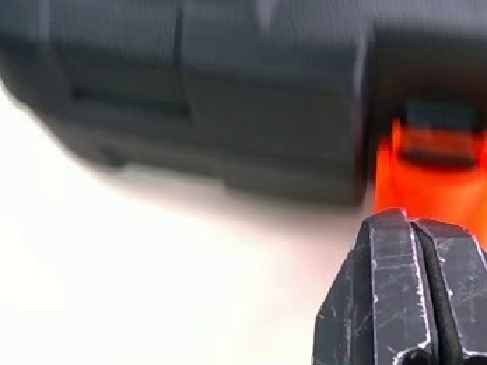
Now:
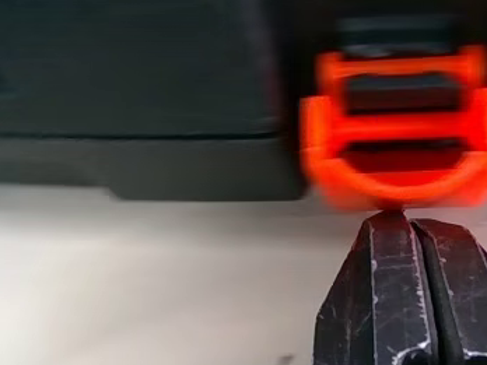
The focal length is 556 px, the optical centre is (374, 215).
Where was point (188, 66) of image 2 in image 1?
[310, 123]
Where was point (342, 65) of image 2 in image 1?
[402, 127]
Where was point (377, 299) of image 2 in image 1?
on the gripper
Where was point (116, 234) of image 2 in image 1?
[222, 211]
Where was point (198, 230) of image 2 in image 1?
[279, 217]
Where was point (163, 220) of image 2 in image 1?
[255, 207]
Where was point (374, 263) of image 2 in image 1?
on the gripper
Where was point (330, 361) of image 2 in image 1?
on the gripper
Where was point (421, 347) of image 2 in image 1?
on the gripper
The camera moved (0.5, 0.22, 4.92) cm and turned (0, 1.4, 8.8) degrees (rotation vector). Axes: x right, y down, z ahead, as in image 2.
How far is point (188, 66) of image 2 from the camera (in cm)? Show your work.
In image 1: (310, 123)
Lens distortion: small
Without the rotation = (310, 123) rotated by (0, -1.4, -8.8) degrees = (283, 135)
Shift in x = 283 − 188 = 95 px
Pixels from centre = 283 − 374 = -91 px
Depth = (focal length × move right − pixels from centre × move ahead) ÷ shift = (556 × 0.5 − (-91) × 4.92) ÷ 95 = (278 − (-447.72)) ÷ 95 = 725.72 ÷ 95 = 7.6 cm
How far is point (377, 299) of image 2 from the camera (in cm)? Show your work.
In image 1: it moves with the camera, so can't triangulate
Depth by eye ≈ 6.8 cm
